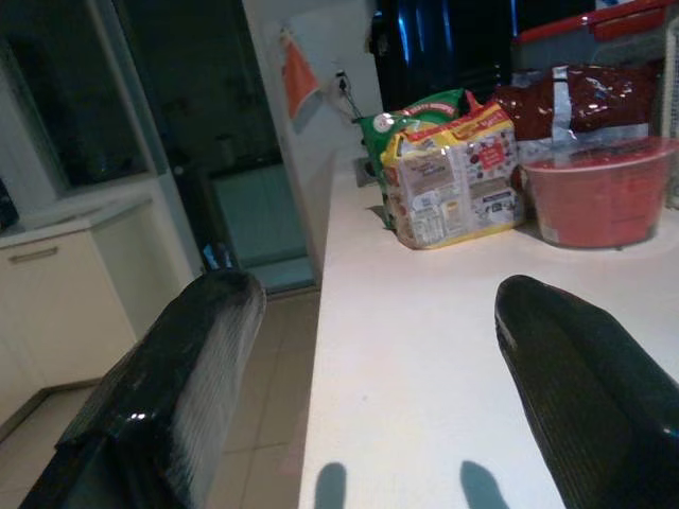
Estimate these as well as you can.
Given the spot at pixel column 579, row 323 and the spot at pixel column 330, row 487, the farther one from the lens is the spot at pixel column 330, row 487.
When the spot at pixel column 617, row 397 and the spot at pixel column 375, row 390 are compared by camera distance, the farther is the spot at pixel column 375, row 390.
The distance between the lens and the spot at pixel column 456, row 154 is 47.1 cm.
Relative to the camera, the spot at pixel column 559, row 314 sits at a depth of 7.7 cm.
